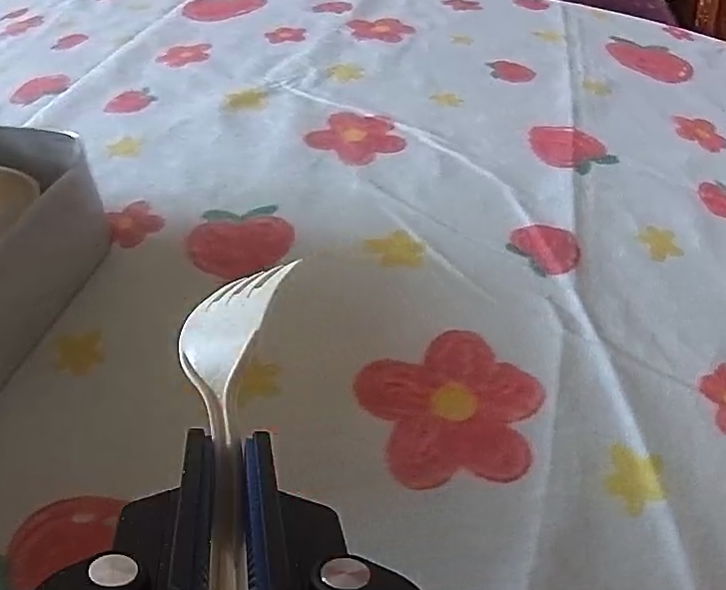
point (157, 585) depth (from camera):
75 mm
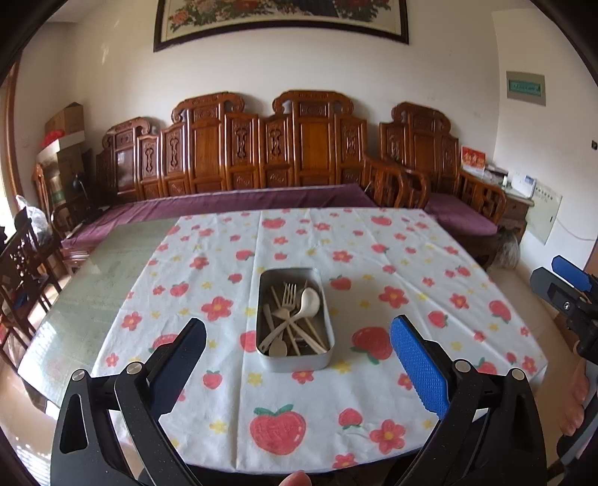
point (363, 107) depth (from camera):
1276 mm
